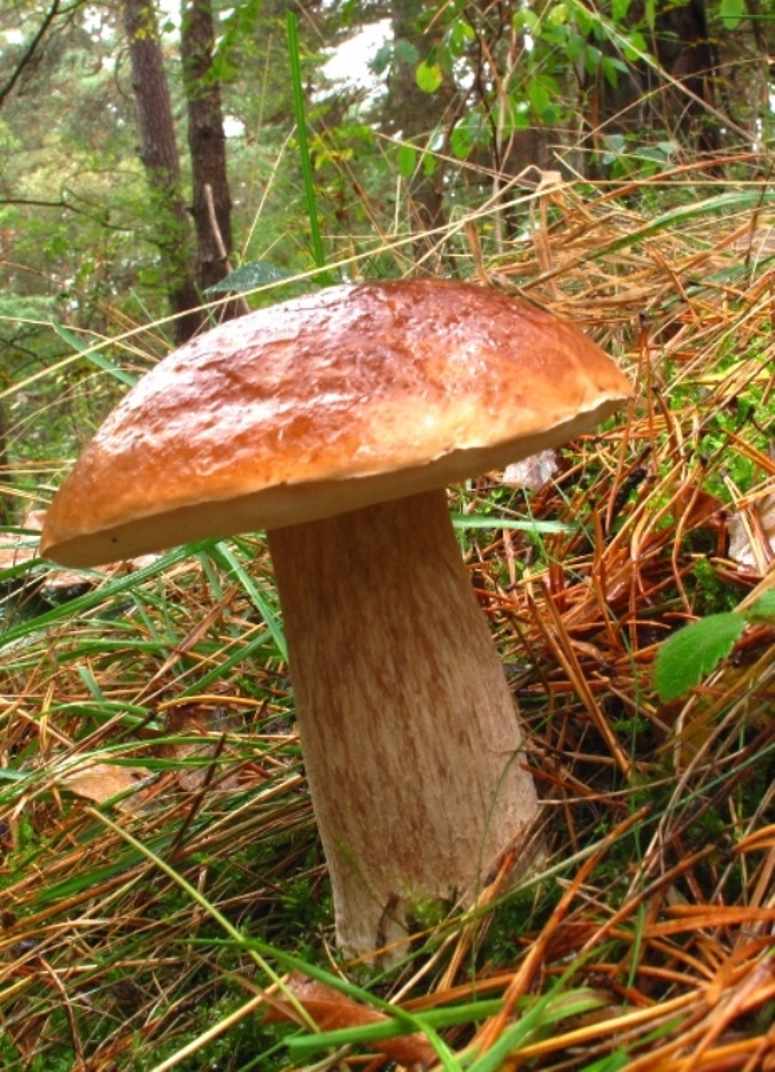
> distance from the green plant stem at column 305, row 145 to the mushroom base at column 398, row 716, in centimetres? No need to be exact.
22 centimetres
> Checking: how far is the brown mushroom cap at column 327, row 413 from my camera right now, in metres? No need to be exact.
0.26 metres
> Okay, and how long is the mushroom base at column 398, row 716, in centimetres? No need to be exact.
11 centimetres
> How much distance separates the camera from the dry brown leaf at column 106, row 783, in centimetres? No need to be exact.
44 centimetres
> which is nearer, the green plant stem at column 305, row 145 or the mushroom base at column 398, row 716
The mushroom base
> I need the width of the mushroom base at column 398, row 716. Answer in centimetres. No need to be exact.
5 centimetres
